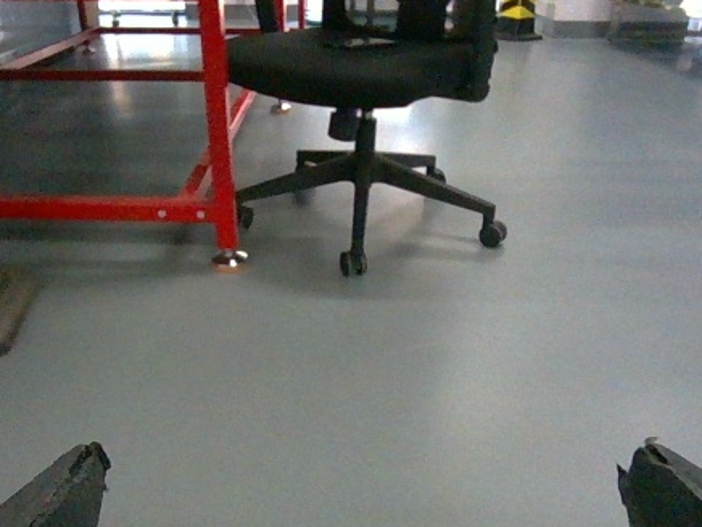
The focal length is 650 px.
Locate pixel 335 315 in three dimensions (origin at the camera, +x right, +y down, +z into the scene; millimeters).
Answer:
(-32, 102, 1250)

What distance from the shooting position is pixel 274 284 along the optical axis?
4.430 ft

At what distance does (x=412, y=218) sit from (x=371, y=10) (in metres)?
0.530

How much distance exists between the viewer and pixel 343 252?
4.556 feet

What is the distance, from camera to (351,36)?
1546 mm

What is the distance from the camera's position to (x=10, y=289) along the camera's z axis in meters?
1.224

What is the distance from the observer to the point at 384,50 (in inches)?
52.73

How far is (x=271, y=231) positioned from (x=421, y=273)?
1.314 feet

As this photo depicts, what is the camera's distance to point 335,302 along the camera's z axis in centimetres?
129.0

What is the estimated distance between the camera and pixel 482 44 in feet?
4.285

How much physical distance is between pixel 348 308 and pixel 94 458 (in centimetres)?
117.9

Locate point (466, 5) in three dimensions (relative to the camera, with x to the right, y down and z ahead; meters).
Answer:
(0.243, -0.550, 1.451)

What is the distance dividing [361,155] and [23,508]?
1.501m

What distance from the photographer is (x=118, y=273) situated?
53.96 inches

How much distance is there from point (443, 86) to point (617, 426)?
2.277 feet

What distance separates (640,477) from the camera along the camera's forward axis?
0.096 m

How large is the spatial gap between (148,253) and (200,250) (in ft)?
0.385

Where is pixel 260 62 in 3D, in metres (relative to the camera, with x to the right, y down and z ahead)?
(-0.181, -0.395, 1.293)
